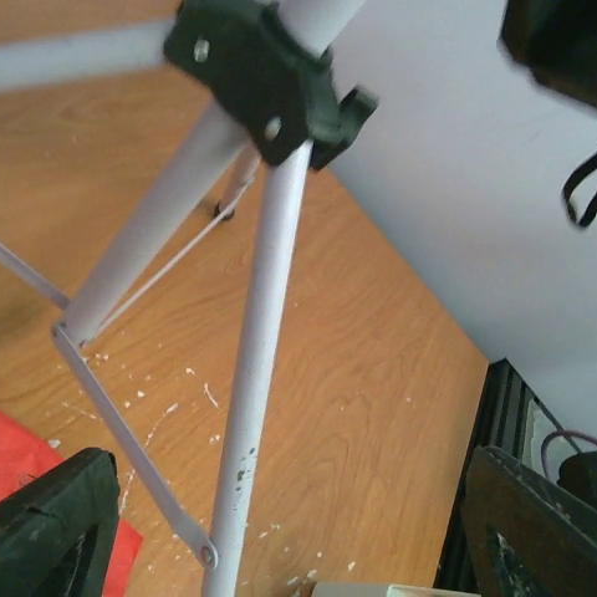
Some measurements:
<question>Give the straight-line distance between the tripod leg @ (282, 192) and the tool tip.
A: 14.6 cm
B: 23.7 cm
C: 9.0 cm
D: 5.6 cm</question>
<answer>C: 9.0 cm</answer>
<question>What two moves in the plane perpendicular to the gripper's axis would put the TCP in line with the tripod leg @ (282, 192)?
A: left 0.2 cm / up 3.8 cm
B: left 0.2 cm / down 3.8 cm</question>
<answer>A: left 0.2 cm / up 3.8 cm</answer>
